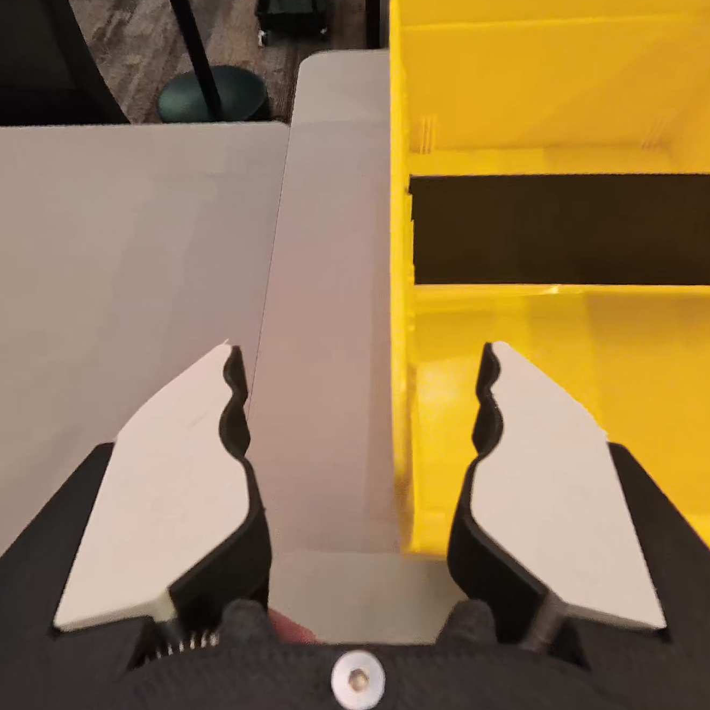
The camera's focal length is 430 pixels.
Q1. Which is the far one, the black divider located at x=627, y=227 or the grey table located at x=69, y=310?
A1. grey table

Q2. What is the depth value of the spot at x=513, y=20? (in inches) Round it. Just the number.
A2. 10

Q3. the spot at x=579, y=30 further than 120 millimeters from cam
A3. yes

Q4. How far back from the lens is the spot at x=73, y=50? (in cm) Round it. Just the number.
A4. 58

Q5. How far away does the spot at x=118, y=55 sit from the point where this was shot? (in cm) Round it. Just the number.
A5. 184

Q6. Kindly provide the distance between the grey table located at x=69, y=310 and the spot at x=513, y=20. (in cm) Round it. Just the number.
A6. 36

